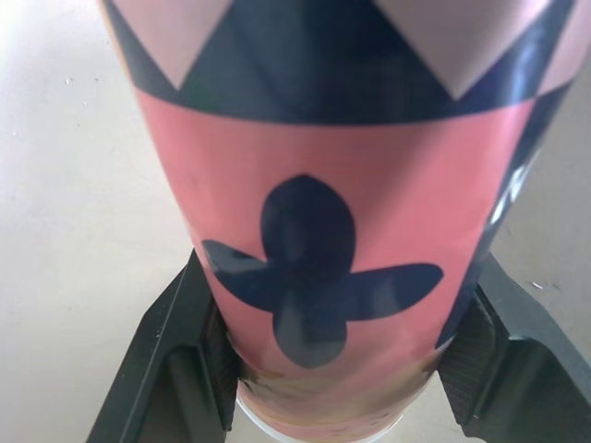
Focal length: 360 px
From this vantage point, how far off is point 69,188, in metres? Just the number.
0.143
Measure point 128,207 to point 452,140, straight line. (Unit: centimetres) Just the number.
12.5
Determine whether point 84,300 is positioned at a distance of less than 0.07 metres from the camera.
no
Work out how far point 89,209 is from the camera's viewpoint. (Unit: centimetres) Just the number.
13.9
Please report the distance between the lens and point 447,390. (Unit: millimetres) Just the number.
71
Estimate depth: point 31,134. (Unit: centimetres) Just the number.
15.3
